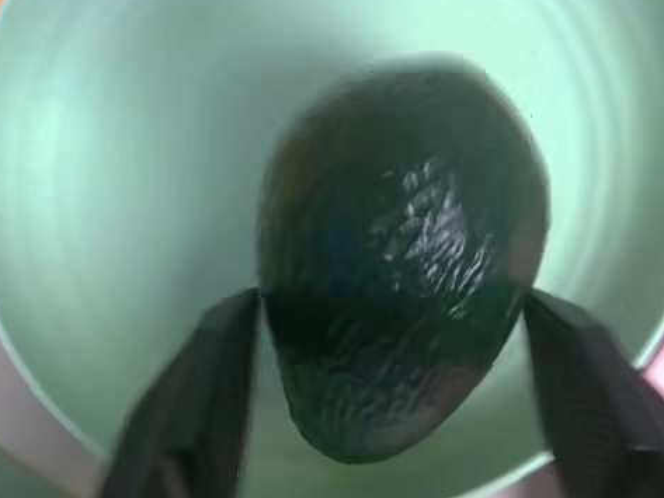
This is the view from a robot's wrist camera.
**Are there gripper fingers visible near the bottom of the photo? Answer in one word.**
Yes

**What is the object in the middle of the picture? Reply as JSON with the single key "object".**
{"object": "avocado"}

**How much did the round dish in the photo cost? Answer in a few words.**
Can't tell from the photo

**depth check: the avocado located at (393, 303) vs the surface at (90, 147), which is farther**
The surface at (90, 147) sits farther back.

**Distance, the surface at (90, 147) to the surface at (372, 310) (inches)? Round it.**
Looks like 4 inches.

